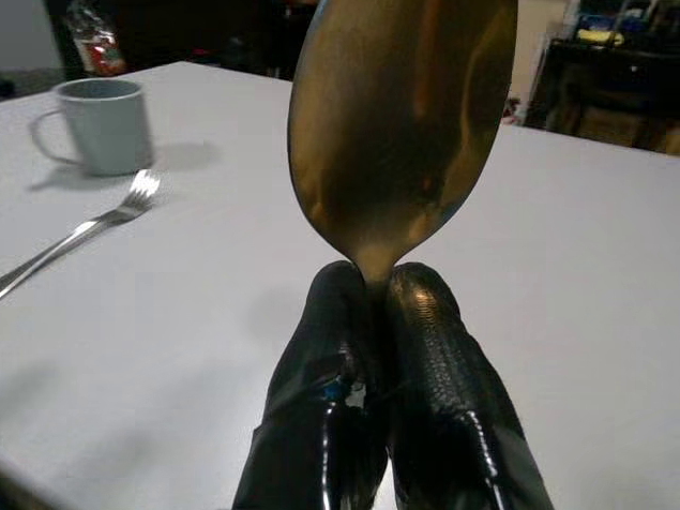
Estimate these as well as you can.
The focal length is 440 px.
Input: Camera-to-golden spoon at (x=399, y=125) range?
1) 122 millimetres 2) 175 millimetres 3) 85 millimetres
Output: 3) 85 millimetres
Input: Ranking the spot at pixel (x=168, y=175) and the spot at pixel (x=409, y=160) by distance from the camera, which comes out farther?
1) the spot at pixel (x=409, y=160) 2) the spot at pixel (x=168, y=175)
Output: 2) the spot at pixel (x=168, y=175)
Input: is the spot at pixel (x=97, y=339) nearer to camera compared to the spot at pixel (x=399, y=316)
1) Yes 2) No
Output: 2) No
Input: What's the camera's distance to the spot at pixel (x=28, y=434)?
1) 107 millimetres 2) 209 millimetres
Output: 2) 209 millimetres
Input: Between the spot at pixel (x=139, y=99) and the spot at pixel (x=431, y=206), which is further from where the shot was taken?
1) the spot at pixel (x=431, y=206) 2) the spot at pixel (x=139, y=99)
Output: 2) the spot at pixel (x=139, y=99)
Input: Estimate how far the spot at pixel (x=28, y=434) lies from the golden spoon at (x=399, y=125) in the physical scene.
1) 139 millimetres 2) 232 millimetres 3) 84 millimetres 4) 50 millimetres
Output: 2) 232 millimetres
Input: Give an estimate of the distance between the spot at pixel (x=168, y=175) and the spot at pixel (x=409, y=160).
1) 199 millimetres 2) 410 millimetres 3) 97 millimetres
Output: 2) 410 millimetres
